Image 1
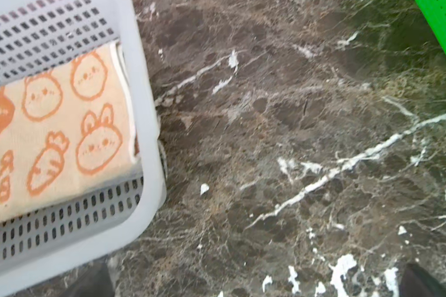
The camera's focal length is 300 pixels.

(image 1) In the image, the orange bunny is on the left.
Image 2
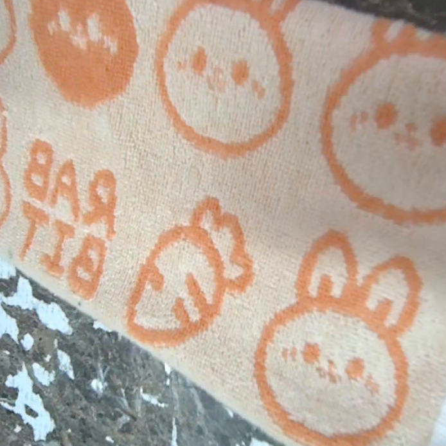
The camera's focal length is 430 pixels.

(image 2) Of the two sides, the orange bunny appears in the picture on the right.
